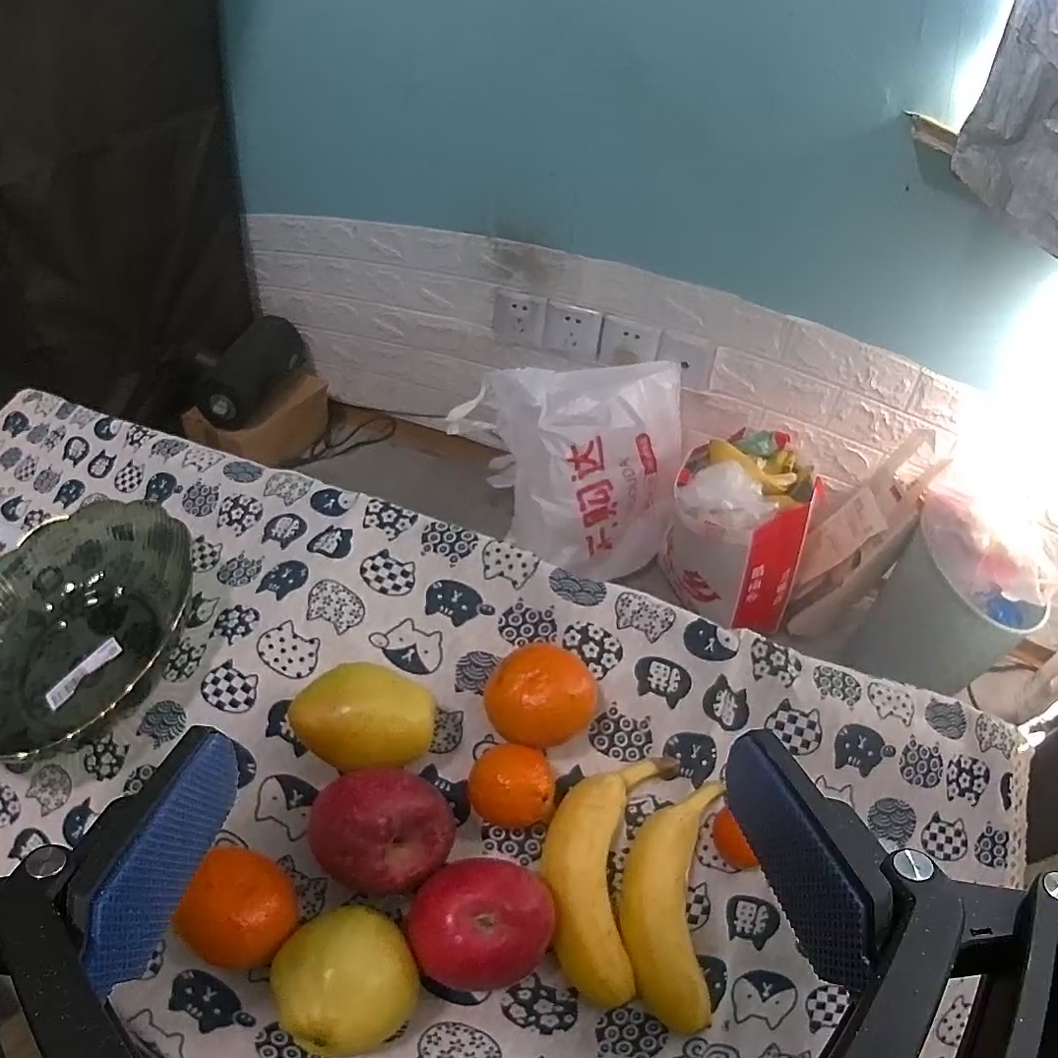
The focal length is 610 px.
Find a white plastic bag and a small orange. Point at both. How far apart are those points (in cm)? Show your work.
White plastic bag: at (593, 439), depth ~ 77.5 cm
Small orange: at (511, 785), depth ~ 31.2 cm
Offset in the image plane ~ 31.4 cm
Depth offset = 77.5 - 31.2 = 46.3 cm
Distance = sqrt(offset in the image plane**2 + depth offset**2) = sqrt(31.4**2 + 46.3**2) = 55.9 cm
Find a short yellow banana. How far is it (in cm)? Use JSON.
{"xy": [653, 923], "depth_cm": 27.2}
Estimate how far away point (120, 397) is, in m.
0.861
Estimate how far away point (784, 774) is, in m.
0.091
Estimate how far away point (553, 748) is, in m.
0.366
